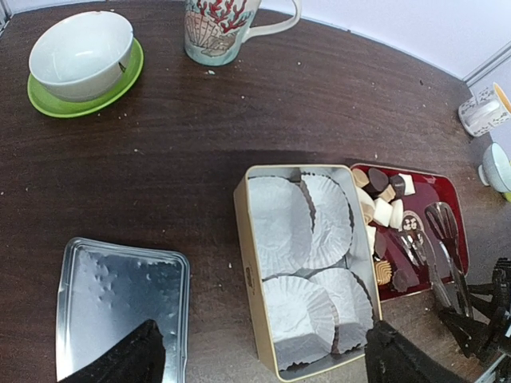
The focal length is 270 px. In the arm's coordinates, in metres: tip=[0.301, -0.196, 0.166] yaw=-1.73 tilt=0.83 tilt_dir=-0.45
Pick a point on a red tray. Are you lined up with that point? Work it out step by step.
Red tray: pixel (433, 187)
Where the gripper would land if it went straight down: (214, 313)
Gap right in the picture: about 0.335 m
Gap up in the picture: about 0.171 m
Picture right, in the arm's axes = (cos(yaw), sin(yaw)) = (cos(-1.73), sin(-1.73)) = (-0.159, -0.987)
Picture up, in the arm's axes = (-sin(yaw), cos(yaw)) = (0.987, -0.159)
Move = gap right * picture right + gap up * picture up = 0.335 * (-0.159, -0.987) + 0.171 * (0.987, -0.159) = (0.116, -0.358) m
Goal = tip + move = (0.301, -0.196) + (0.116, -0.358) = (0.417, -0.554) m
Distance to move = sqrt(0.116^2 + (-0.358)^2) = 0.376 m
Lined up (within 0.02 m)? 0.376 >= 0.02, so no
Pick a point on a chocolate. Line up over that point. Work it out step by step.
Chocolate: pixel (378, 179)
Where the gripper would land if it went straight down: (214, 313)
Gap right in the picture: about 0.190 m
Gap up in the picture: about 0.153 m
Picture right, in the arm's axes = (cos(yaw), sin(yaw)) = (cos(-1.73), sin(-1.73)) = (-0.159, -0.987)
Picture up, in the arm's axes = (-sin(yaw), cos(yaw)) = (0.987, -0.159)
Move = gap right * picture right + gap up * picture up = 0.190 * (-0.159, -0.987) + 0.153 * (0.987, -0.159) = (0.121, -0.212) m
Goal = tip + move = (0.301, -0.196) + (0.121, -0.212) = (0.422, -0.408) m
Distance to move = sqrt(0.121^2 + (-0.212)^2) = 0.244 m
Lined up to begin with (within 0.02 m)? 0.244 >= 0.02, so no
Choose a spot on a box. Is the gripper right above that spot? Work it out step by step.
Box: pixel (359, 259)
Where the gripper would land if it went straight down: (214, 313)
Gap right in the picture: about 0.143 m
Gap up in the picture: about 0.052 m
Picture right, in the arm's axes = (cos(yaw), sin(yaw)) = (cos(-1.73), sin(-1.73)) = (-0.159, -0.987)
Picture up, in the arm's axes = (-sin(yaw), cos(yaw)) = (0.987, -0.159)
Move = gap right * picture right + gap up * picture up = 0.143 * (-0.159, -0.987) + 0.052 * (0.987, -0.159) = (0.029, -0.149) m
Goal = tip + move = (0.301, -0.196) + (0.029, -0.149) = (0.330, -0.345) m
Distance to move = sqrt(0.029^2 + (-0.149)^2) = 0.152 m
Lined up (within 0.02 m)? 0.152 >= 0.02, so no
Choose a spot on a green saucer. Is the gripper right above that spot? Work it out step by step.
Green saucer: pixel (50, 105)
Where the gripper would land if it went straight down: (214, 313)
Gap right in the picture: about -0.209 m
Gap up in the picture: about 0.192 m
Picture right, in the arm's axes = (cos(yaw), sin(yaw)) = (cos(-1.73), sin(-1.73)) = (-0.159, -0.987)
Picture up, in the arm's axes = (-sin(yaw), cos(yaw)) = (0.987, -0.159)
Move = gap right * picture right + gap up * picture up = -0.209 * (-0.159, -0.987) + 0.192 * (0.987, -0.159) = (0.223, 0.176) m
Goal = tip + move = (0.301, -0.196) + (0.223, 0.176) = (0.524, -0.020) m
Distance to move = sqrt(0.223^2 + 0.176^2) = 0.284 m
Lined up (within 0.02 m)? 0.284 >= 0.02, so no
